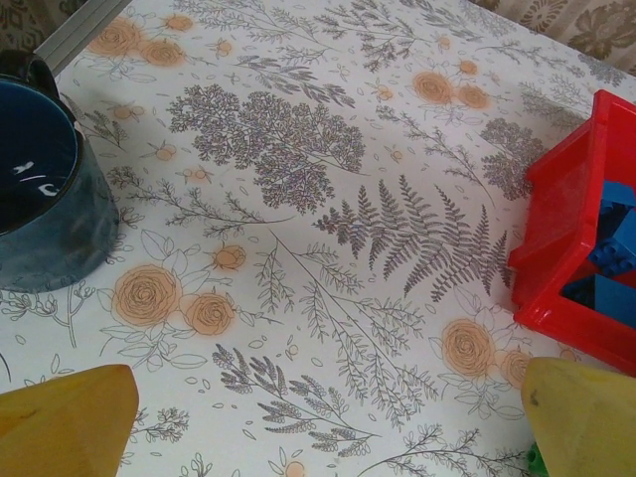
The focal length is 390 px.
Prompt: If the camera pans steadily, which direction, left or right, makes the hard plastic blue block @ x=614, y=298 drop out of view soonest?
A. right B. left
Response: B.

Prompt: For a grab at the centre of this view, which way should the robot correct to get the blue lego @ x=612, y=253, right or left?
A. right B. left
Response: A.

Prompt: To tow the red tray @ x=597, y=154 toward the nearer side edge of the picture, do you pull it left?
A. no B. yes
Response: A.

